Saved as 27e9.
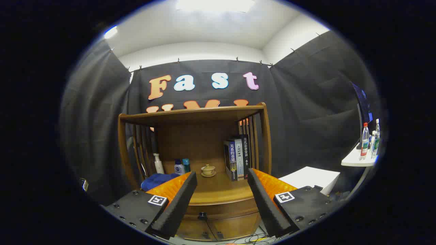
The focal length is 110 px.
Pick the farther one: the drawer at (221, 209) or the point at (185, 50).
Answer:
point at (185, 50)
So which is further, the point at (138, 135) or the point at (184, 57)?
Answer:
point at (184, 57)
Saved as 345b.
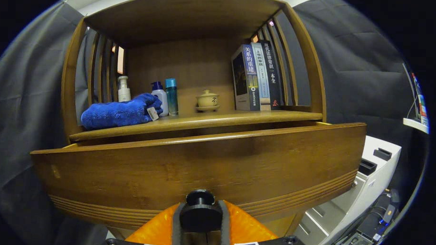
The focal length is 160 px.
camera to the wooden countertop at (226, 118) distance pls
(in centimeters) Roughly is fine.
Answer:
26
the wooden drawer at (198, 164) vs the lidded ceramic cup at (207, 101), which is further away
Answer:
lidded ceramic cup
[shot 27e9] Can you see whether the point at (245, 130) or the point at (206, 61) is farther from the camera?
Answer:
point at (206, 61)
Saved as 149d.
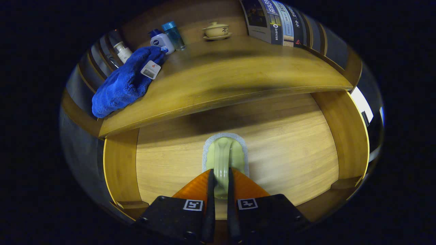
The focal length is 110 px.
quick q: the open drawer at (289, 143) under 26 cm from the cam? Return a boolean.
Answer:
true
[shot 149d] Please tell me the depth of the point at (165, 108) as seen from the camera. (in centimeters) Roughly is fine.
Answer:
11
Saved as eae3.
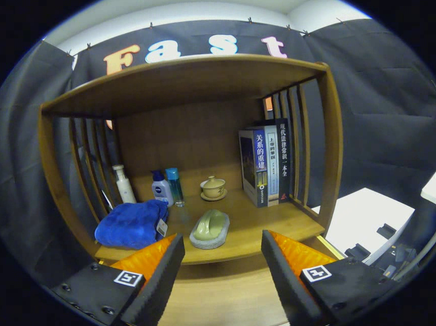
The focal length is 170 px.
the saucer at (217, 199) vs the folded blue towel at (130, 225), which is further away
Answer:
saucer
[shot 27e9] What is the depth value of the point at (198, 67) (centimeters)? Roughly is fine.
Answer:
115
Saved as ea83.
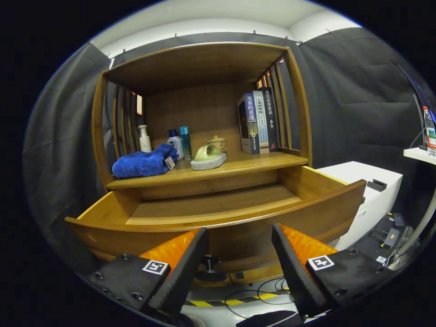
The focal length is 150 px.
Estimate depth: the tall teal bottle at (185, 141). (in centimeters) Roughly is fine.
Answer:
58
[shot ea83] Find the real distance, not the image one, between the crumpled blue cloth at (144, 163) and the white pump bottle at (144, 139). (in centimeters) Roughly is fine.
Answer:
26
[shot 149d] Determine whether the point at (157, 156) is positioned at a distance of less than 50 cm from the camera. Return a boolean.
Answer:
true
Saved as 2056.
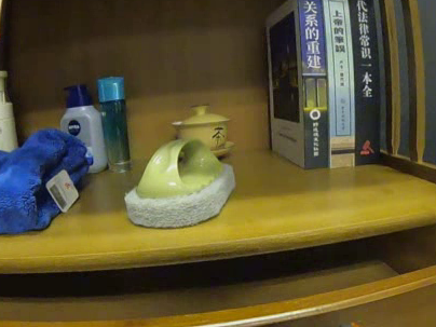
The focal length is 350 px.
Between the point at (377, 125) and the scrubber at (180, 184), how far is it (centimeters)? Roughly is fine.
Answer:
28
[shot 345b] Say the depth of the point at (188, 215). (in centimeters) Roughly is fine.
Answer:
10
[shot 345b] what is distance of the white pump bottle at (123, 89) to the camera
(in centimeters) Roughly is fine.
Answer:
46
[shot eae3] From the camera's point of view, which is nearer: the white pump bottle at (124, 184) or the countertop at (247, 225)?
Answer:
countertop
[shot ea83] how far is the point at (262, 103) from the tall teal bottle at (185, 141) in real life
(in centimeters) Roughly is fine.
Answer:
33
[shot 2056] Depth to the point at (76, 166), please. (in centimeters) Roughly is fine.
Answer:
37
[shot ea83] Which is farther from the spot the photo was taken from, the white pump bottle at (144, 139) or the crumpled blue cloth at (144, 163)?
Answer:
white pump bottle
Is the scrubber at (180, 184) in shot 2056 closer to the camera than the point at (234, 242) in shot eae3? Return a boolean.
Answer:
true
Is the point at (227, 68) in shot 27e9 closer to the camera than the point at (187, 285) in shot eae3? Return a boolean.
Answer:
false
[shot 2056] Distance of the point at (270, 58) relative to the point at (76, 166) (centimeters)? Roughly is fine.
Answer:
34
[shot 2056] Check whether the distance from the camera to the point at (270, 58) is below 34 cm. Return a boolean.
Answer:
false
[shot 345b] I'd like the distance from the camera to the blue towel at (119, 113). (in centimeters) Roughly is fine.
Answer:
26
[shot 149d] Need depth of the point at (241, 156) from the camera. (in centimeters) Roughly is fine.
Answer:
16
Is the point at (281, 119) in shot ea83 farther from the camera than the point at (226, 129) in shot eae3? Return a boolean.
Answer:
false
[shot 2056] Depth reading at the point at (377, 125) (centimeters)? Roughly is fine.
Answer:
40
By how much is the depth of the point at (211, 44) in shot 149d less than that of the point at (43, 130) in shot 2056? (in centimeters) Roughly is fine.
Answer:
14
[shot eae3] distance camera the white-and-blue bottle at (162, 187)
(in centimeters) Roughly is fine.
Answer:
50
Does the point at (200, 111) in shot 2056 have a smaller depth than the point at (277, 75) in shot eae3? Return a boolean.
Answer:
false
